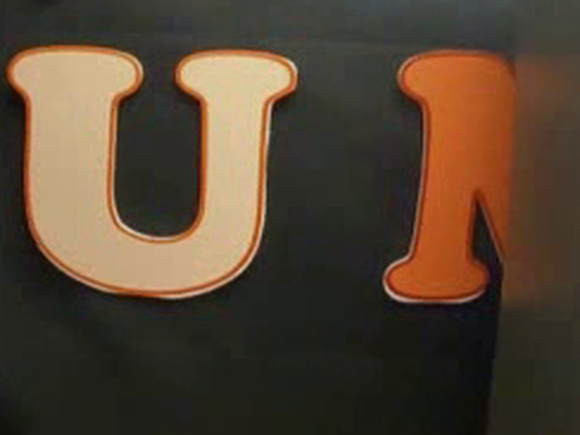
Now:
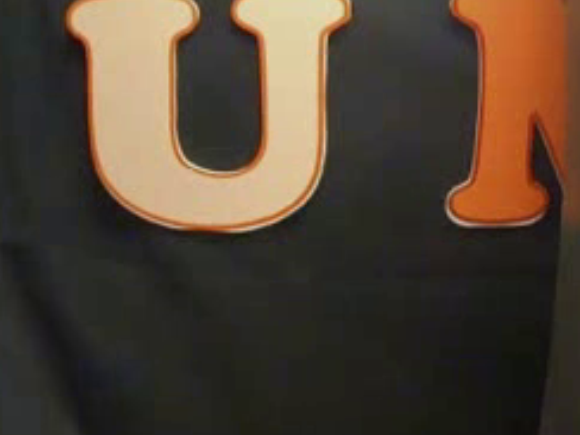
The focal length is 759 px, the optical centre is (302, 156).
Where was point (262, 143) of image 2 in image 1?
[200, 210]
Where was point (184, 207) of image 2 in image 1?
[117, 271]
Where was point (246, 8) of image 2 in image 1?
[190, 71]
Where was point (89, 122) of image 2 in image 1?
[25, 178]
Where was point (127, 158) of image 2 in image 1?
[62, 217]
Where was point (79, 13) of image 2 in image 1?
[22, 66]
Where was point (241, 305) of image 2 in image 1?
[171, 371]
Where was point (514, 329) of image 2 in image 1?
[448, 403]
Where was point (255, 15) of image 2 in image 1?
[199, 79]
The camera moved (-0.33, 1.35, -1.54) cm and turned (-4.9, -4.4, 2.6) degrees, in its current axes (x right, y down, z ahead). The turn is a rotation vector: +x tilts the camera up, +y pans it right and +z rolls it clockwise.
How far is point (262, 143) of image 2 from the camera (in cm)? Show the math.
In image 1: (200, 210)
Lens distortion: too large to triangulate
Depth by eye ≈ 89.1 cm
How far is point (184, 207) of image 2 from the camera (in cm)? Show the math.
In image 1: (117, 271)
Lens distortion: too large to triangulate
Depth by eye ≈ 90.8 cm
